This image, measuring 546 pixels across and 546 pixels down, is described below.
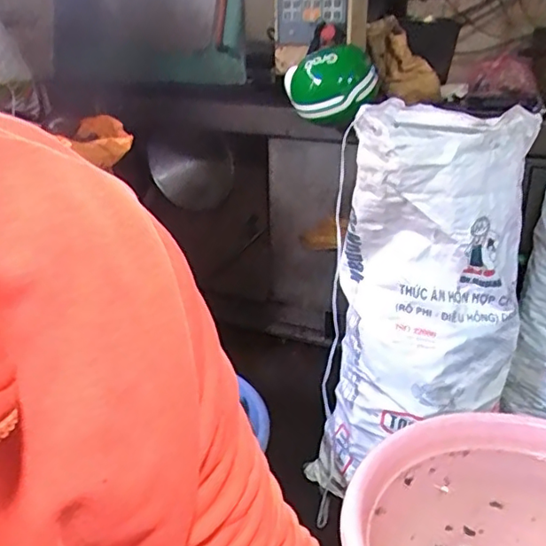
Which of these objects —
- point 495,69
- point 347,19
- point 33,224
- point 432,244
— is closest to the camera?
point 33,224

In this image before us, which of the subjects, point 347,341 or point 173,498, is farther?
point 347,341

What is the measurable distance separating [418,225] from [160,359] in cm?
102.8

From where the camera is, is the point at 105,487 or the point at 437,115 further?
the point at 437,115

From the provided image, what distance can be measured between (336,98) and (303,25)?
26.8 centimetres

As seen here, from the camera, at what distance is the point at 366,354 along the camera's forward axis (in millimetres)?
1304

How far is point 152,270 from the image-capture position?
22.0 cm

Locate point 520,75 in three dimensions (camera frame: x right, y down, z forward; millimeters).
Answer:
(947, -754, 2214)

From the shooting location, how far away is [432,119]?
4.467 ft

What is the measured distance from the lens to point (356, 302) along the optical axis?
1319 mm

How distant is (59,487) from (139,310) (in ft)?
0.206

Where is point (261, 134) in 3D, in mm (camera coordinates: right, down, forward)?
(-41, -512, 2138)

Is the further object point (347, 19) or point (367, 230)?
point (347, 19)

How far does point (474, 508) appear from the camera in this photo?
79.7 cm

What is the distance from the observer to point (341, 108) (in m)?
1.770

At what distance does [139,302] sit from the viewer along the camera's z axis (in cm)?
21.0

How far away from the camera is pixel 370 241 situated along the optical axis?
4.109 feet

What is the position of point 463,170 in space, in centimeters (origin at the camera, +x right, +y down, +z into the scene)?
(36.4, -19.6, 111.0)

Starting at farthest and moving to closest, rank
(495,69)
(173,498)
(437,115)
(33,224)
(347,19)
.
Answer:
(495,69) > (347,19) > (437,115) > (173,498) > (33,224)

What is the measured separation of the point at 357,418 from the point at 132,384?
4.017ft

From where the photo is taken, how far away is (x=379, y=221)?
3.960 ft

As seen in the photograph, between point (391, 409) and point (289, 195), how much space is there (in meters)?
0.957

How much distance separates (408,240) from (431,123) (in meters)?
0.352
